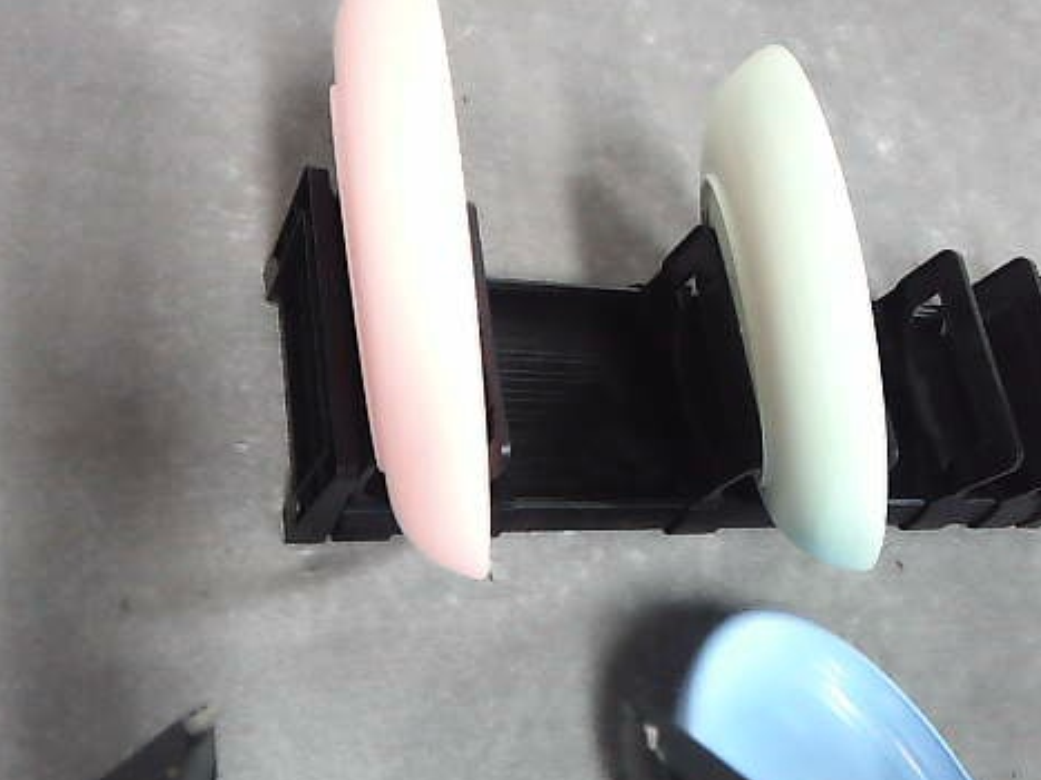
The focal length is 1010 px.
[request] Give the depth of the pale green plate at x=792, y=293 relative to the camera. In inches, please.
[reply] 12.3 in from the camera.
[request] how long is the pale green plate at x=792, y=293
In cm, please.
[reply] Estimated 17.5 cm.
